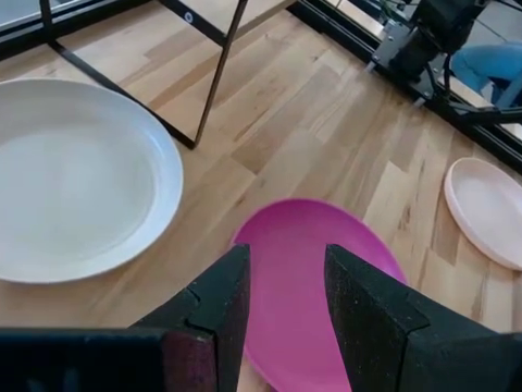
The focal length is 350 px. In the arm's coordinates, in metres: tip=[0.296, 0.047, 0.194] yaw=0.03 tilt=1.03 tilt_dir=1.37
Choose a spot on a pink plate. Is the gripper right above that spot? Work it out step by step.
Pink plate: at (293, 352)
Where the gripper would land: (176, 376)
Error right in the picture ≈ 0.097 m
Error up in the picture ≈ 0.026 m
Picture right, in the arm's axes = (cos(yaw), sin(yaw)) = (cos(0.03), sin(0.03)) = (1.000, 0.030)
Picture up, in the arm's axes = (-sin(yaw), cos(yaw)) = (-0.030, 1.000)
Move = error right × picture right + error up × picture up = 0.097 × (1.000, 0.030) + 0.026 × (-0.030, 1.000) = (0.096, 0.029) m
Goal = tip + move = (0.296, 0.047) + (0.096, 0.029) = (0.392, 0.076) m
Length of the move = √(0.096² + 0.029²) = 0.100 m
Lined up (within 0.02 m)? 0.100 ≥ 0.02, so no
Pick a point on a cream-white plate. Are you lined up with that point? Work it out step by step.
Cream-white plate: at (46, 167)
Where the gripper would land: (176, 376)
Error right in the picture ≈ -0.140 m
Error up in the picture ≈ 0.158 m
Picture right, in the arm's axes = (cos(yaw), sin(yaw)) = (cos(0.03), sin(0.03)) = (1.000, 0.030)
Picture up, in the arm's axes = (-sin(yaw), cos(yaw)) = (-0.030, 1.000)
Move = error right × picture right + error up × picture up = -0.140 × (1.000, 0.030) + 0.158 × (-0.030, 1.000) = (-0.145, 0.154) m
Goal = tip + move = (0.296, 0.047) + (-0.145, 0.154) = (0.151, 0.201) m
Length of the move = √((-0.145)² + 0.154²) = 0.212 m
Lined up (within 0.02 m)? 0.212 ≥ 0.02, so no
